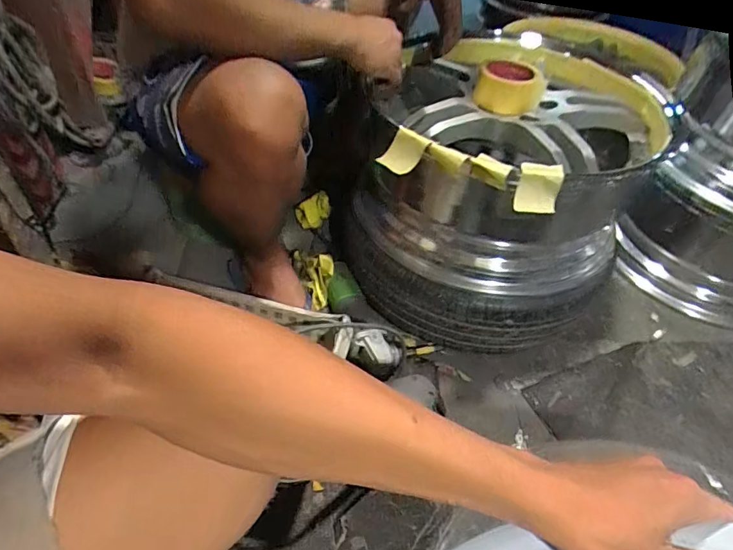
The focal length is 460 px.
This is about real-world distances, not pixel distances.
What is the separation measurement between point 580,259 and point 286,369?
2.092 feet

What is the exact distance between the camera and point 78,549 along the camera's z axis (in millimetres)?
285

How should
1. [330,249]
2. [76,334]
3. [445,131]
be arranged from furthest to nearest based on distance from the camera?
[330,249] > [445,131] > [76,334]

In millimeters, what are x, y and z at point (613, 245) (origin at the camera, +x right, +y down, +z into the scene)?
(439, -52, 822)

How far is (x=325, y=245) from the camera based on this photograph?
3.276 ft

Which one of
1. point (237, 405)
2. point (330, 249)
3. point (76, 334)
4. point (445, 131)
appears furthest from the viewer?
point (330, 249)

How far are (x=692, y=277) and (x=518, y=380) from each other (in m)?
0.479

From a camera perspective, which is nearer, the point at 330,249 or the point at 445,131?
the point at 445,131

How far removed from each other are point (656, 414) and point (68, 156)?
54.59 inches

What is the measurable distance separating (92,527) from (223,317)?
0.187m

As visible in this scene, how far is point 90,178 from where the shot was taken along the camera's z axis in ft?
3.800

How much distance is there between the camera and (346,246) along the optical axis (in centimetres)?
90.6

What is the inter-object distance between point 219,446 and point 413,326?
2.003 feet

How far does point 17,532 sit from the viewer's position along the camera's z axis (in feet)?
0.823

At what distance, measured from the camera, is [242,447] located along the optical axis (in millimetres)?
229

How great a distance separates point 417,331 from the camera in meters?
0.824

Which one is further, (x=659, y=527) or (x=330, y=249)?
(x=330, y=249)

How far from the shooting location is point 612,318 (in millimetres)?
908

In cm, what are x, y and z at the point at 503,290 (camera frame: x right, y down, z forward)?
(21.9, 2.5, 73.4)

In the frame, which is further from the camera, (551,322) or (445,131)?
(551,322)

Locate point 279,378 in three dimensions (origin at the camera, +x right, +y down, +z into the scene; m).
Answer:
(-0.043, 0.051, 0.223)

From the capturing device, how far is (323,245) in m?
1.006

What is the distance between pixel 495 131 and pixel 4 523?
2.157 feet
